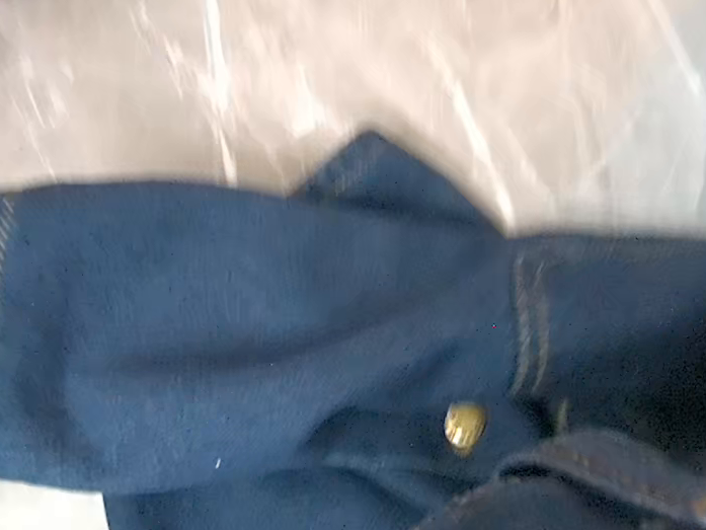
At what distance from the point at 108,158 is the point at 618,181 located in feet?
0.811

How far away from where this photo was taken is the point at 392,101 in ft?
1.129

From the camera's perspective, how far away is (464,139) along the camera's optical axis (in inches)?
13.23

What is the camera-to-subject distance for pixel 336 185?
32.1 cm

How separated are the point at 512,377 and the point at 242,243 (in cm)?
11.8

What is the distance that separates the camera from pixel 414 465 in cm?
26.4

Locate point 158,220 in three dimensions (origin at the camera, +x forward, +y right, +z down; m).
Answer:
(0.282, -0.076, -0.017)

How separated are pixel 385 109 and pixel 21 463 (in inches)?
8.31

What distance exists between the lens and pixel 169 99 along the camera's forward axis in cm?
35.0

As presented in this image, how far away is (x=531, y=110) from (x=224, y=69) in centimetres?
15.6

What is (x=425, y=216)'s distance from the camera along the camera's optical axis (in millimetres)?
314

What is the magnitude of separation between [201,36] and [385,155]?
11.7 cm

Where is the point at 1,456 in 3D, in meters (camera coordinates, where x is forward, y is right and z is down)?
(0.260, -0.124, 0.064)

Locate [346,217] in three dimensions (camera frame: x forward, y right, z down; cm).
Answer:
(29.6, -0.1, -1.9)

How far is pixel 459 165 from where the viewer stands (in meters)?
0.332

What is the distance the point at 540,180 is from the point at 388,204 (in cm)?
7.7

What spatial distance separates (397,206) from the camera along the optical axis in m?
0.317

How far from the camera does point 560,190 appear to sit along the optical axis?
32.6 centimetres
